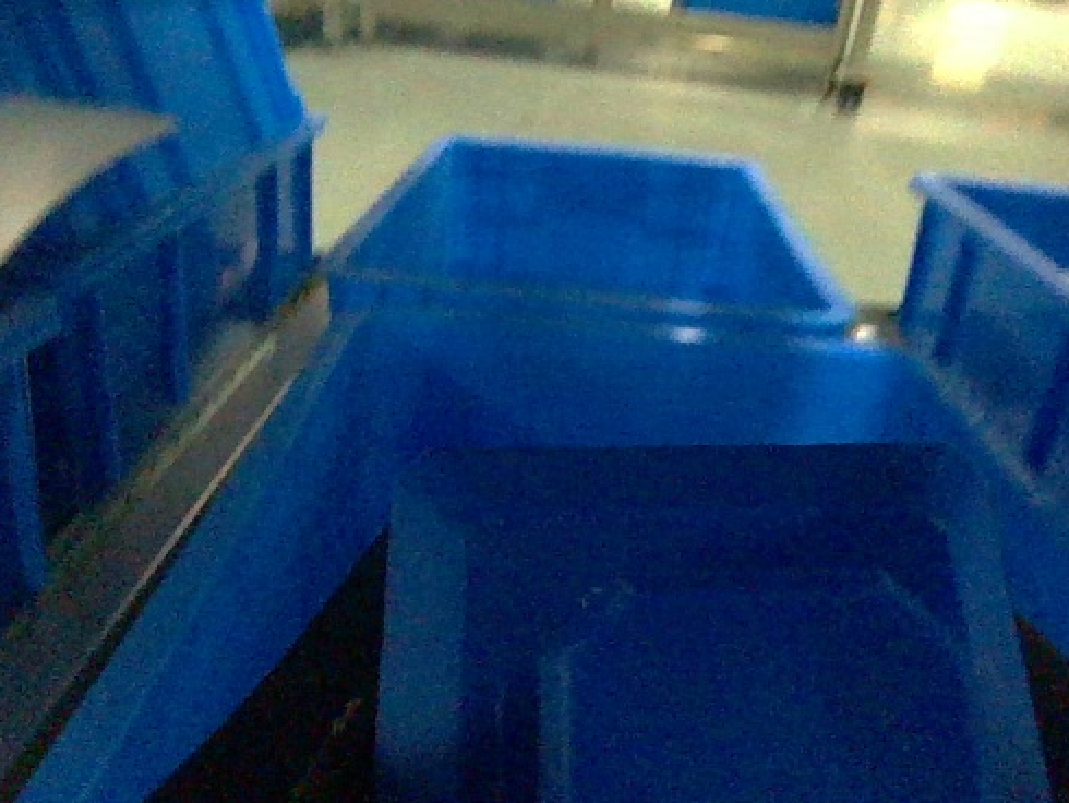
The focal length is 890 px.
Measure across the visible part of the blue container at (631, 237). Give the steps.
True span ~ 32.0 cm
Endpoints: (361, 222), (809, 247)
Span in pixels = sqrt((809 - 361)**2 + (247 - 222)**2) = 449 px
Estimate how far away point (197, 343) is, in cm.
67.4
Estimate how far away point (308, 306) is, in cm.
83.6
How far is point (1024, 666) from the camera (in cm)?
6.3
